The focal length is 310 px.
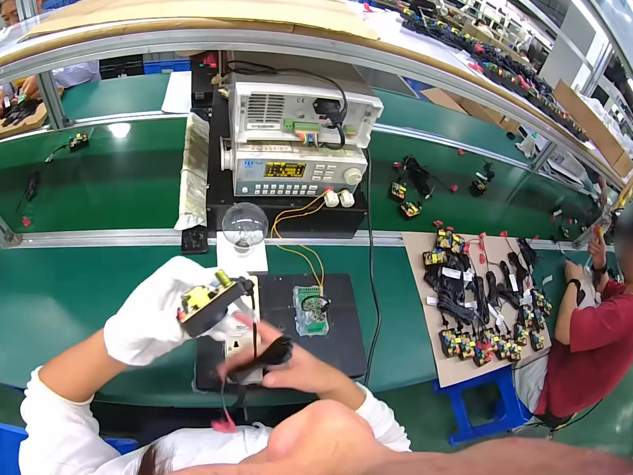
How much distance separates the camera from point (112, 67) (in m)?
2.191

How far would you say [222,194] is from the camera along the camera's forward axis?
0.498 metres

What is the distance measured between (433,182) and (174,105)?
0.807 metres

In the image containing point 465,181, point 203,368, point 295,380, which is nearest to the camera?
point 295,380

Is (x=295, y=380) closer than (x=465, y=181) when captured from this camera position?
Yes

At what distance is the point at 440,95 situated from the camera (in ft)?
5.592

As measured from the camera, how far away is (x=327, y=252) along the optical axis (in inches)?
23.56

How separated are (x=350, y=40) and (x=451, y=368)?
60.2 cm

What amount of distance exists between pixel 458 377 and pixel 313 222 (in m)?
0.447

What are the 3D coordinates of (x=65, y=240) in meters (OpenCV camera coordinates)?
(-0.497, -0.003, 0.460)

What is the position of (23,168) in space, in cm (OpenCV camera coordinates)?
(-75.8, -20.8, 51.4)

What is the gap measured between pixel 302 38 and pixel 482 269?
2.258ft

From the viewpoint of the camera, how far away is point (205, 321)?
0.684 ft

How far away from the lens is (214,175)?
0.503 m

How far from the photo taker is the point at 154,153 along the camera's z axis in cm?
77.8

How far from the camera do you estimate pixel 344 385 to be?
1.247 feet

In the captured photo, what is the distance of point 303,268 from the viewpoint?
1.785 feet

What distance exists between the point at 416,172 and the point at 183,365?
2.635 ft

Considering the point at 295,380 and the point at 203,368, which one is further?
the point at 203,368

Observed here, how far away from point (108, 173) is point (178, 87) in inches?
14.48

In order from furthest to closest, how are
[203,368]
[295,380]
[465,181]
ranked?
[465,181]
[203,368]
[295,380]

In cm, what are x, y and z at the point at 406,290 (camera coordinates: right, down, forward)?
(19.2, 10.7, 62.1)
